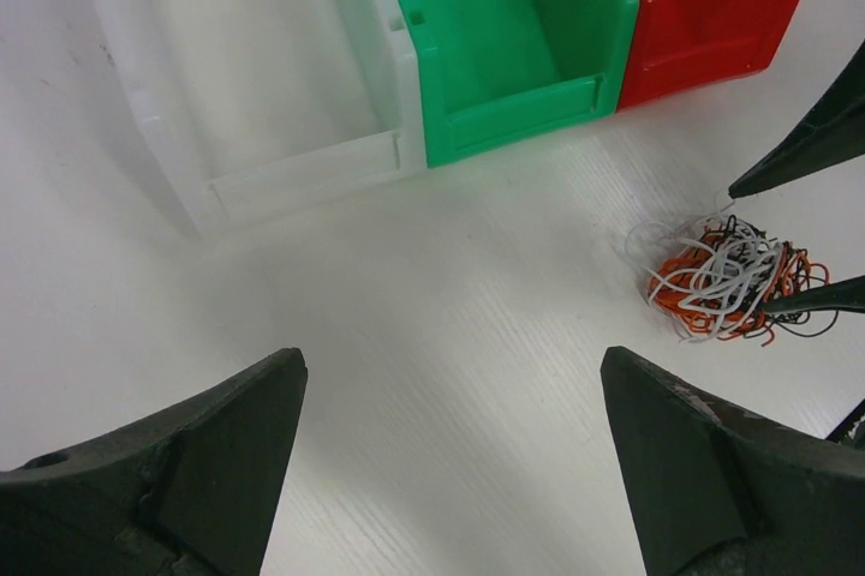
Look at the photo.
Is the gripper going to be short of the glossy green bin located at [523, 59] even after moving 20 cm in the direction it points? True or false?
true
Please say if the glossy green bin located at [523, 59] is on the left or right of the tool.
I'm going with right.
